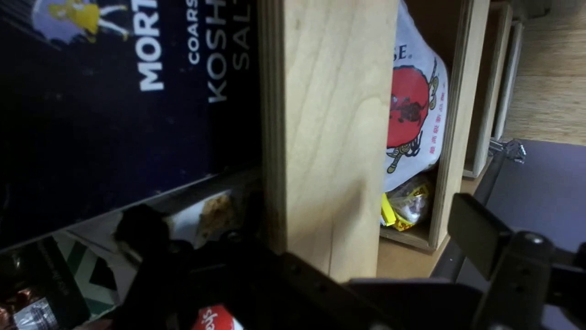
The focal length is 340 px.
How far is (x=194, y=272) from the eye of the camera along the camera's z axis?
0.11 meters

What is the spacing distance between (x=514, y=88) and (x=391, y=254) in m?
0.99

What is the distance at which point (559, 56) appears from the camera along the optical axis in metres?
1.04

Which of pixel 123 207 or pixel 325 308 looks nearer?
pixel 325 308

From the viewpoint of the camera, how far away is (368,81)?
0.17 metres

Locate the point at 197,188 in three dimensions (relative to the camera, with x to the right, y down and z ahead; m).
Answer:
(-0.043, 0.010, 0.147)

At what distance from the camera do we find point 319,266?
162mm

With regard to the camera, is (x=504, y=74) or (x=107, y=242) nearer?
(x=107, y=242)

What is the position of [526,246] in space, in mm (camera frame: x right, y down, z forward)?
(75, 26, 109)

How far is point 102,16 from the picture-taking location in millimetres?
101

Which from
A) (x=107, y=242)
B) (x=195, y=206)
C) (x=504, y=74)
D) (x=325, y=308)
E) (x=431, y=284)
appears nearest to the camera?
(x=325, y=308)

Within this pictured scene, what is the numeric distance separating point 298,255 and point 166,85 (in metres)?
0.09

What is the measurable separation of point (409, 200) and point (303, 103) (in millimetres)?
332

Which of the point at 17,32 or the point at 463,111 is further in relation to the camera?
the point at 463,111

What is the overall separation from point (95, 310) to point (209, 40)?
13.9 cm

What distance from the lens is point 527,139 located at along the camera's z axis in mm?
1140

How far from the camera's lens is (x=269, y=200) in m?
0.13

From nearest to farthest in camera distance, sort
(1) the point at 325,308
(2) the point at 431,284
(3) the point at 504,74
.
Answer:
(1) the point at 325,308
(2) the point at 431,284
(3) the point at 504,74

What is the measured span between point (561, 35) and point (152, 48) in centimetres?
129.6

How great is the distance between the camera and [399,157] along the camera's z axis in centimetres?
34.9

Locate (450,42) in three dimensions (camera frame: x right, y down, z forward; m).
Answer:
(0.166, -0.133, 0.360)

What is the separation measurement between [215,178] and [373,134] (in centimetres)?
9.0

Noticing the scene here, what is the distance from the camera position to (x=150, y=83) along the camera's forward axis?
118 mm
